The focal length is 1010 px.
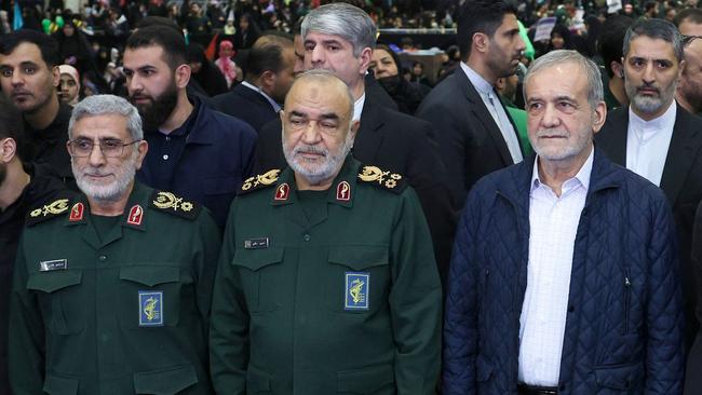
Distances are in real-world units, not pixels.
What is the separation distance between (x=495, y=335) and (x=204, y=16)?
1205 inches

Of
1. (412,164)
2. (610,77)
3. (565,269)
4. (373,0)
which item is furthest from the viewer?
(373,0)

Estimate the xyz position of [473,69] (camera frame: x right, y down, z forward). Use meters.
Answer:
(0.63, -0.66, 5.25)

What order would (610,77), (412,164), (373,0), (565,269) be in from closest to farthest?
(565,269), (412,164), (610,77), (373,0)

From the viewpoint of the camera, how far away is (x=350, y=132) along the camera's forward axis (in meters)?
3.73

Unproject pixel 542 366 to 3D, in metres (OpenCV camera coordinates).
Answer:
(0.67, 0.59, 3.54)

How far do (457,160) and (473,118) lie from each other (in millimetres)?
269

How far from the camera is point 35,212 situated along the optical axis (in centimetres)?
389

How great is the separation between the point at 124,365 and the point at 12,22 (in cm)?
2800

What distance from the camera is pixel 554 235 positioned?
3578mm

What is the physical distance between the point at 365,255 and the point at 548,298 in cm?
66

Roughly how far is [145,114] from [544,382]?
223 centimetres

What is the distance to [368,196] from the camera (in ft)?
12.1

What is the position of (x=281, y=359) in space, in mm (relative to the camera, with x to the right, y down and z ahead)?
(-244, 570, 3561)

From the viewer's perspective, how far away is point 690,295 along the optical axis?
162 inches

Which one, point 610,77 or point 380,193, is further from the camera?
point 610,77

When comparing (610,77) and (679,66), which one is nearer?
(679,66)

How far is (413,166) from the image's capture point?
14.0 ft

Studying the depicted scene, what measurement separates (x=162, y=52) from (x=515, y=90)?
441 cm

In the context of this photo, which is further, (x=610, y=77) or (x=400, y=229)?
(x=610, y=77)

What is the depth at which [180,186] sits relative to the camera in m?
4.57

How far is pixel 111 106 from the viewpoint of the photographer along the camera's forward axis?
3832 millimetres

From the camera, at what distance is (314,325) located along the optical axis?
3551 mm
